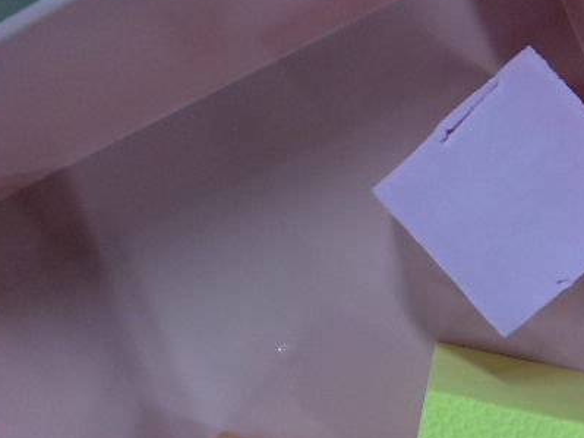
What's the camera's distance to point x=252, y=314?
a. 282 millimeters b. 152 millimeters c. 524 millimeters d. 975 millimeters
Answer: a
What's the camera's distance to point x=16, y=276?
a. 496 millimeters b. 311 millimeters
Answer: b
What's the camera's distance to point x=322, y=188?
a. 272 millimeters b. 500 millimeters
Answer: a
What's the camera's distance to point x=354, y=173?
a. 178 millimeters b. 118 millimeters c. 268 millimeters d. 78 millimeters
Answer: c
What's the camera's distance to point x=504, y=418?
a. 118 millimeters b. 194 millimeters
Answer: b
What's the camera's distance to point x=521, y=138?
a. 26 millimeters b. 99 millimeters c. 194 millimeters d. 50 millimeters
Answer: c
